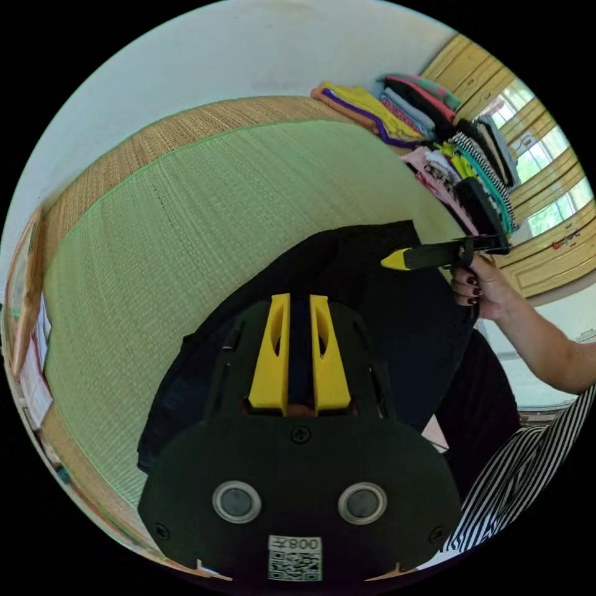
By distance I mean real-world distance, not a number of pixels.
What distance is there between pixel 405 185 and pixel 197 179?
2.496 feet

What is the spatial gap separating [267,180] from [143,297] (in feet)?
1.305

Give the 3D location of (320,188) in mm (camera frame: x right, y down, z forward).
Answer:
(57, -312, 420)

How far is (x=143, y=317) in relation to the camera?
0.842ft

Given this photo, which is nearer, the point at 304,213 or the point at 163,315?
the point at 163,315

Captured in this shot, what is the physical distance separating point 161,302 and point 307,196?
411 millimetres

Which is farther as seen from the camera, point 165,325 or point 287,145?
point 287,145

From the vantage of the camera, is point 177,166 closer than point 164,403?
No

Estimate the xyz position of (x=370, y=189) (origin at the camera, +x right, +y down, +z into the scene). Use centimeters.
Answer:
(23.3, -36.9, 47.7)

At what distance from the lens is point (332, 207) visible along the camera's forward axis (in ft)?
1.347

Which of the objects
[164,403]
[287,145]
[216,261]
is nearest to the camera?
[164,403]

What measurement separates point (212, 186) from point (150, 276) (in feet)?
0.852

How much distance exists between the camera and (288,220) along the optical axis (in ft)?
1.212

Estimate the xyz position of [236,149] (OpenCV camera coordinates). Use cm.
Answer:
(-19.2, -46.4, 39.0)

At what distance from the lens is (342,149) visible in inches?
20.14

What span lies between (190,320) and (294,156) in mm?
544

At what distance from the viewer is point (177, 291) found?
0.285 m

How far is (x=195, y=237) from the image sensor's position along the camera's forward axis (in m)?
0.313

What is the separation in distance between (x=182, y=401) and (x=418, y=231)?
0.777m

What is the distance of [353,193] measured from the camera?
447 mm

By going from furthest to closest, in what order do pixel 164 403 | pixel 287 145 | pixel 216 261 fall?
pixel 287 145 → pixel 216 261 → pixel 164 403

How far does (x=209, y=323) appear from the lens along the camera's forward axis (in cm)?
26.2

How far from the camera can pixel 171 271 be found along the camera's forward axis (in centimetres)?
28.8
